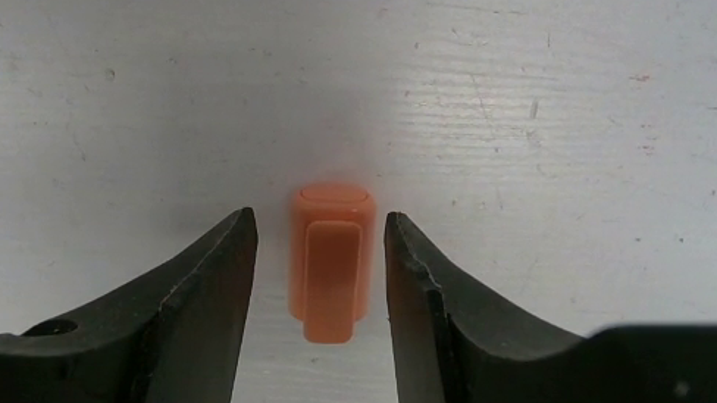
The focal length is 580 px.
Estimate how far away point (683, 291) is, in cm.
18.7
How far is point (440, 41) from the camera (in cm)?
15.0
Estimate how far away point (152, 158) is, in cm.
15.9
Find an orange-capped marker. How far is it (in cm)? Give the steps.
Location: (332, 214)
Edges: (329, 343), (335, 184)
Size in pixels = √((335 - 329)² + (343 - 184)²) = 159 px
Physical size ≈ 4.7 cm
Depth = focal length · physical size / size in pixels = 580 · 4.7 / 159 = 17.1 cm
